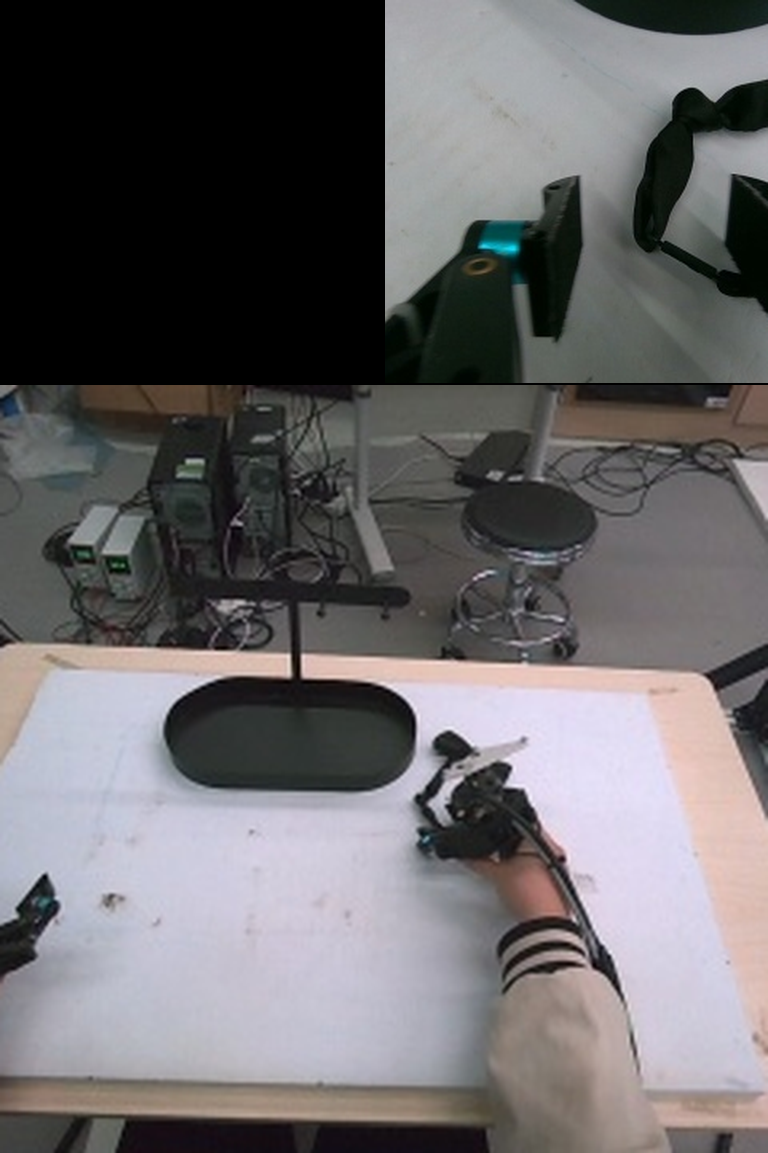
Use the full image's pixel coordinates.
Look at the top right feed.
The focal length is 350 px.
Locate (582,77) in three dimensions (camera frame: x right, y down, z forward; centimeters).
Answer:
(0.2, -4.4, 13.5)

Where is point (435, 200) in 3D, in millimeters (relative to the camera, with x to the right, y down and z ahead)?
(-46, 3, 122)

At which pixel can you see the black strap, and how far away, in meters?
[696,120], 0.111 meters

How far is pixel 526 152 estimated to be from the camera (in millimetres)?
125

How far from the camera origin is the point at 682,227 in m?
0.107

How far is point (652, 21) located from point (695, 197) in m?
0.077

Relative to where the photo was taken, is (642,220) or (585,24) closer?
(642,220)

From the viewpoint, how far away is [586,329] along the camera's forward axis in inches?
3.91

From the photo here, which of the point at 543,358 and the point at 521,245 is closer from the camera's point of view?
the point at 521,245

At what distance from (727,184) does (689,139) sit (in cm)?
2.0

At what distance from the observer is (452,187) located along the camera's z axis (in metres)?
0.123

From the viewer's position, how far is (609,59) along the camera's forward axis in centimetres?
13.7

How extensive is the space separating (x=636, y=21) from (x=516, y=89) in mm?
57

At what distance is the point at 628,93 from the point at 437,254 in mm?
86

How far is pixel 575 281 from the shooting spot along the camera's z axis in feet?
0.347

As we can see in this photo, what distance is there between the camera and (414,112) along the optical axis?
0.451 feet

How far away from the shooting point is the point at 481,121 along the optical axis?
0.434 ft

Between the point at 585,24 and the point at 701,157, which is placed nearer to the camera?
the point at 701,157
